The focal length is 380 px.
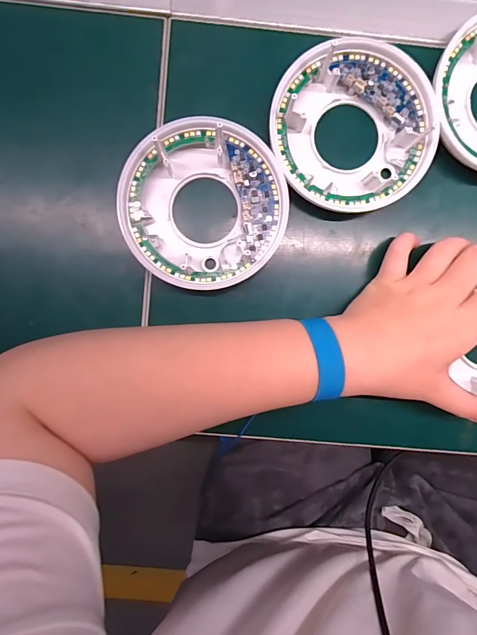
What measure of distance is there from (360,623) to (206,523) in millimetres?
216

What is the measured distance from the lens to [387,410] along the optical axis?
33.6 centimetres

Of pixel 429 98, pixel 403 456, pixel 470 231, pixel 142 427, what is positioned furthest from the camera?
pixel 403 456

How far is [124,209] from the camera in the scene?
0.299 m

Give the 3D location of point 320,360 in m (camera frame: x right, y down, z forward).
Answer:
(0.058, 0.030, 0.265)

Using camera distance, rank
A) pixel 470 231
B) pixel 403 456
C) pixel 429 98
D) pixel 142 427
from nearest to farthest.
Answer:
pixel 142 427 → pixel 429 98 → pixel 470 231 → pixel 403 456

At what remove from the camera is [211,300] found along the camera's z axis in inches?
12.97

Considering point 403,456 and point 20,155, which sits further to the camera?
point 403,456

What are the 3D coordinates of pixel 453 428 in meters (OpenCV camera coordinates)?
(0.189, 0.097, 0.334)

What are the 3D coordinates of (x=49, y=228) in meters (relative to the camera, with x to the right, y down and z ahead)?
(-0.162, -0.077, 0.326)

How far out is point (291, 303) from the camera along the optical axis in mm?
326

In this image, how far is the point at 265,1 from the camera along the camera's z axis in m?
0.315

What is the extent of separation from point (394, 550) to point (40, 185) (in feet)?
1.621

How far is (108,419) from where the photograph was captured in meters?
0.264

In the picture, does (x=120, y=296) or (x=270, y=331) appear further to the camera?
(x=120, y=296)

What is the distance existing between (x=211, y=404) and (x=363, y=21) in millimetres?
338

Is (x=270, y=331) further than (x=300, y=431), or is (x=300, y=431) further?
(x=300, y=431)

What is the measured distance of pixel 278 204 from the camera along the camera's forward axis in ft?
1.013

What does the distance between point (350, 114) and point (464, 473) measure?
0.455m

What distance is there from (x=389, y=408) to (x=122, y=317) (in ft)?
0.805

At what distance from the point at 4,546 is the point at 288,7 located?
1.390 ft

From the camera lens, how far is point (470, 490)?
1.545 feet

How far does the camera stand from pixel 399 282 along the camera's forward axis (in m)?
0.301
